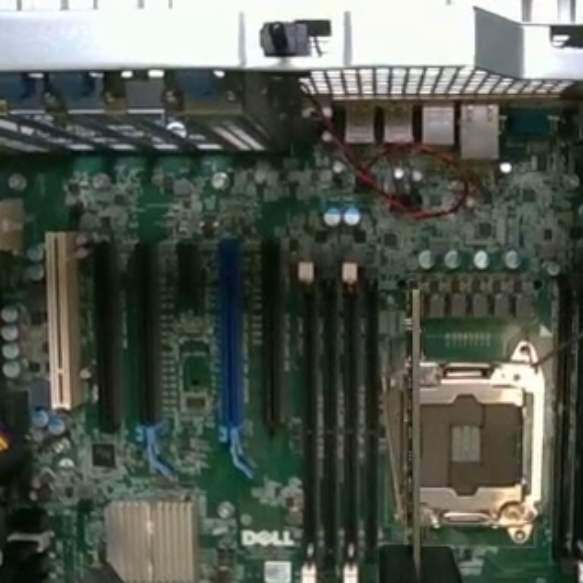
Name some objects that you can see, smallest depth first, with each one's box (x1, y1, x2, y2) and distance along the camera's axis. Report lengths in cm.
- black memory slot: [92, 242, 123, 433], 35.5 cm
- black memory slot: [552, 279, 581, 563], 35.5 cm
- black memory slot: [341, 279, 361, 557], 35.6 cm
- black memory slot: [260, 238, 286, 434], 35.6 cm
- black memory slot: [174, 242, 207, 312], 35.7 cm
- black memory slot: [301, 282, 319, 556], 35.7 cm
- black memory slot: [363, 280, 381, 556], 35.7 cm
- blue expansion slot: [218, 238, 253, 478], 35.8 cm
- black memory slot: [130, 242, 161, 425], 35.8 cm
- black memory slot: [319, 279, 341, 568], 35.9 cm

